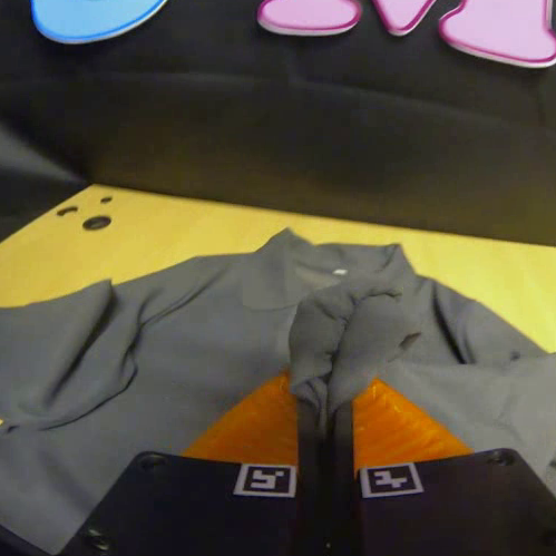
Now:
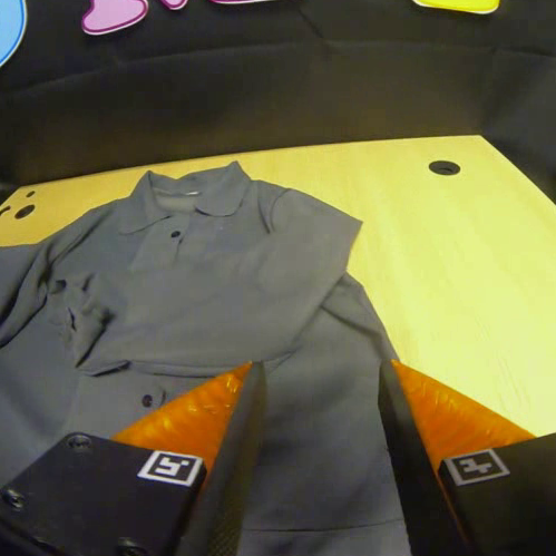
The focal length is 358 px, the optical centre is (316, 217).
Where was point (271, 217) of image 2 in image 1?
[465, 338]
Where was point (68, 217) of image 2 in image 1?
[163, 256]
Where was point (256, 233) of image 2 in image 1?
[438, 352]
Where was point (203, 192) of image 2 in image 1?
[353, 273]
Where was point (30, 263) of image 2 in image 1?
[105, 314]
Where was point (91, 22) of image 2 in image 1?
[274, 13]
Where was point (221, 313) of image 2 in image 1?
hidden
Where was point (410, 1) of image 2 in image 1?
out of view
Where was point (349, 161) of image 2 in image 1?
[519, 266]
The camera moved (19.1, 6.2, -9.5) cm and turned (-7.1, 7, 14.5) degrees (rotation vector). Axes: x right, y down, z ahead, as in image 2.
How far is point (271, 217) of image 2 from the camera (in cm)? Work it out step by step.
Match in image 1: (465, 338)
Lens distortion: too large to triangulate
Depth by eye: about 45.4 cm
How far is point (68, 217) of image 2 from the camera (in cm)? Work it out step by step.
Match in image 1: (163, 256)
Lens distortion: too large to triangulate
Depth by eye: about 54.3 cm
